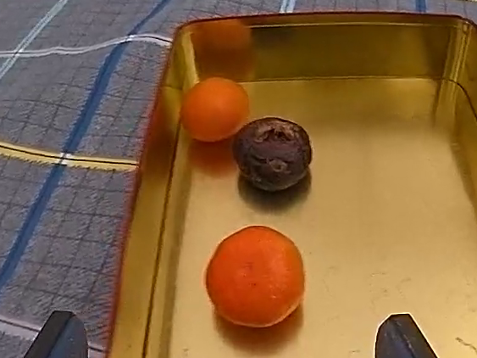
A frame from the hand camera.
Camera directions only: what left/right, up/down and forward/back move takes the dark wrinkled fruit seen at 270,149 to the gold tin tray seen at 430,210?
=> 8.0 centimetres to the right, 3.0 centimetres down, 0.5 centimetres back
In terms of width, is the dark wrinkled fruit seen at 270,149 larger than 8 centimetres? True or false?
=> false
